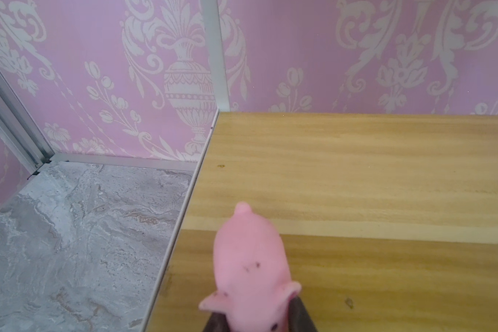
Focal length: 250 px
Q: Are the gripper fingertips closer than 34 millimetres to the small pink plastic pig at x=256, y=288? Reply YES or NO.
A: YES
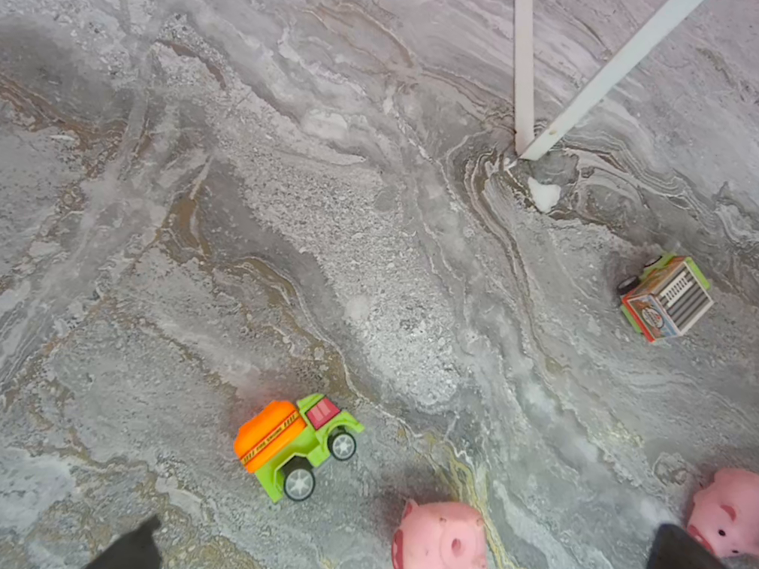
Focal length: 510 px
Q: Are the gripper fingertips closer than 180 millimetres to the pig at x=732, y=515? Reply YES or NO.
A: NO
